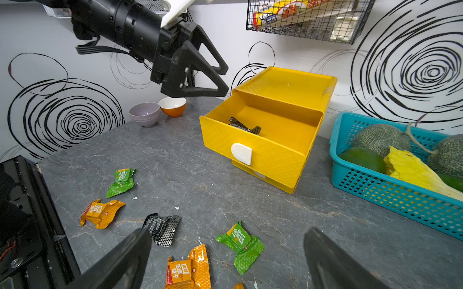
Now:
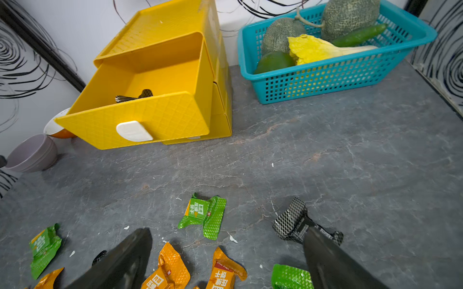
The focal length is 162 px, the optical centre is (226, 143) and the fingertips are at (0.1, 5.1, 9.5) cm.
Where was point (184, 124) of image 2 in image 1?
[279, 170]
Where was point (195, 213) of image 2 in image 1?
[236, 239]
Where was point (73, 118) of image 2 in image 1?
[212, 122]
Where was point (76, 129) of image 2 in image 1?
[205, 127]
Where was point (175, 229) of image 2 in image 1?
[212, 238]
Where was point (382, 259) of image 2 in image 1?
out of view
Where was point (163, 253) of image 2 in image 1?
[196, 251]
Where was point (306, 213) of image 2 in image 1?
out of view
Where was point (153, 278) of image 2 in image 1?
[182, 264]
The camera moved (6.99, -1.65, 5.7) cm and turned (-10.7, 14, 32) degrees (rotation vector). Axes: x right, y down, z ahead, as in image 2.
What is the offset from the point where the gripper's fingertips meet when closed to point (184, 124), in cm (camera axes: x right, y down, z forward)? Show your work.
Match in image 1: (279, 170)
Lens distortion: small
With the camera's turn undone = (279, 170) rotated by (10.7, -14, -32) degrees = (237, 120)
Disparity in x = 237 - 184 = 53 px
Pixels from centre = 237 - 226 = 11 px
Depth = (focal length × move right - pixels from centre × move ahead) / disparity = (162 × 6.99 - 11 × 5.7) / 53 = (1132.38 - 62.7) / 53 = 1069.68 / 53 = 20.2 cm
Right of the camera = (x - centre x) × depth / focal length = (184 - 226) × 20.2 / 162 = -5.2 cm
Down from the camera = (y - centre y) × depth / focal length = (124 - 143) × 20.2 / 162 = -2.4 cm
From the fingertips = (right, down, depth) - fingertips = (-5.2, -2.4, 20.2) - (0.1, 5.1, 9.5) = (-5.3, -7.5, 10.7) cm
Between the fingers? no
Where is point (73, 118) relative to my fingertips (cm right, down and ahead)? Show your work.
Match in image 1: (212, 122)
Lens distortion: small
With the camera's turn undone = (212, 122) rotated by (10.7, -14, -32) degrees = (152, 113)
Disparity in x = 152 - 73 = 79 px
Pixels from centre = 152 - 226 = -74 px
Depth = (focal length × move right - pixels from centre × move ahead) / disparity = (162 × 6.99 - (-74) × 5.7) / 79 = (1132.38 - (-421.8)) / 79 = 1554.18 / 79 = 19.7 cm
Right of the camera ≈ -18.7 cm
Down from the camera ≈ -2.9 cm
From the fingertips = (right, down, depth) - fingertips = (-18.7, -2.9, 19.7) - (0.1, 5.1, 9.5) = (-18.8, -8.0, 10.2) cm
Between the fingers? no
